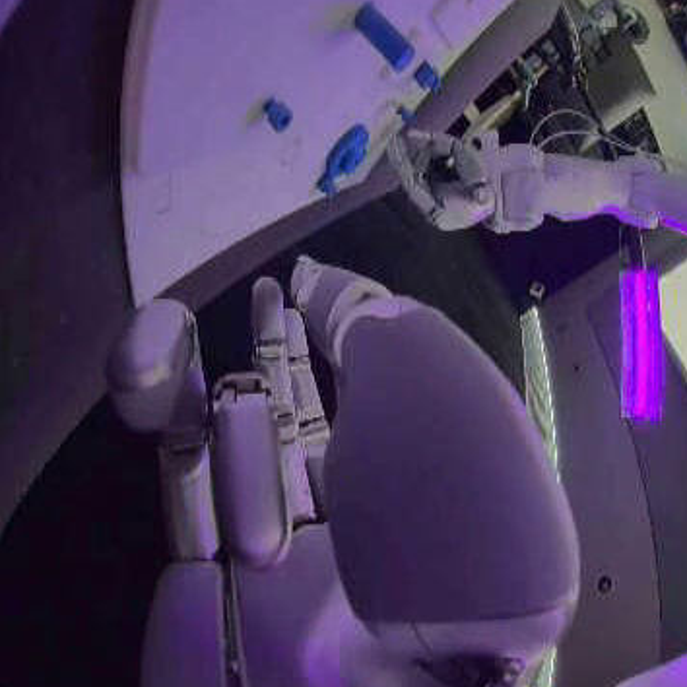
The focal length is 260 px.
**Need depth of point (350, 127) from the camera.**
Roughly 24.7 cm.

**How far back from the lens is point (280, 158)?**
Roughly 20.1 cm.

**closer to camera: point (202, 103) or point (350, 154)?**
Point (202, 103).

